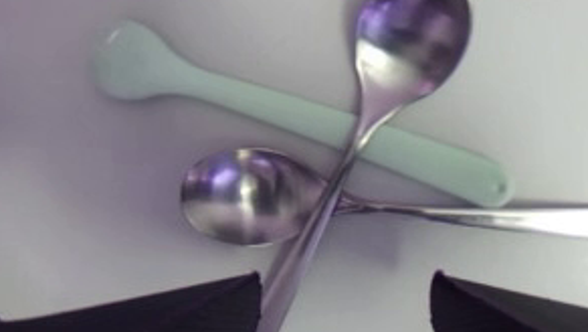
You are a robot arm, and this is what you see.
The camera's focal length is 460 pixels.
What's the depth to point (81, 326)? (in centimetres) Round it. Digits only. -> 7
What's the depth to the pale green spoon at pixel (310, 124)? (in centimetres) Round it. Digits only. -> 13
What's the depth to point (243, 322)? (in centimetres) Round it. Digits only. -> 11
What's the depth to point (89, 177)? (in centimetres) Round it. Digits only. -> 15
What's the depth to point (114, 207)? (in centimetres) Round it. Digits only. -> 15
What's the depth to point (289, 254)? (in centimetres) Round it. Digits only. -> 14
